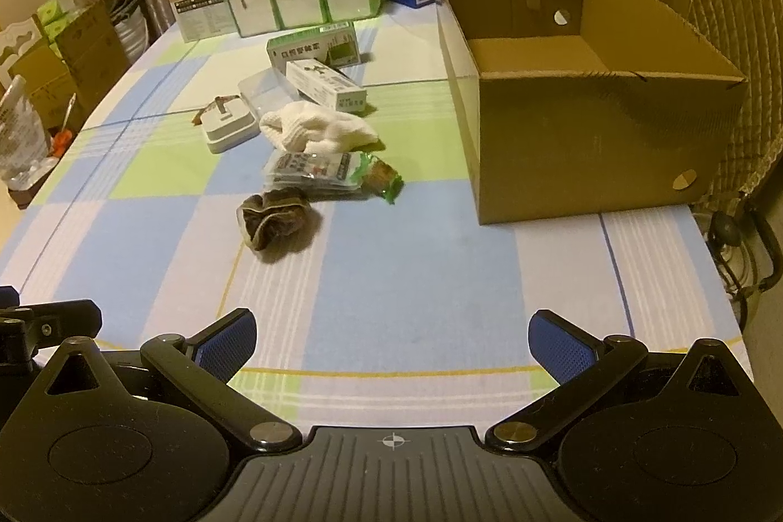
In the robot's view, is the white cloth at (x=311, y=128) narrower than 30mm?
No
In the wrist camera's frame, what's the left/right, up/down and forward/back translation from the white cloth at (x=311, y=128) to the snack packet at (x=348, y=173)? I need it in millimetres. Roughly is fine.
right: 37, then down: 44, then back: 19
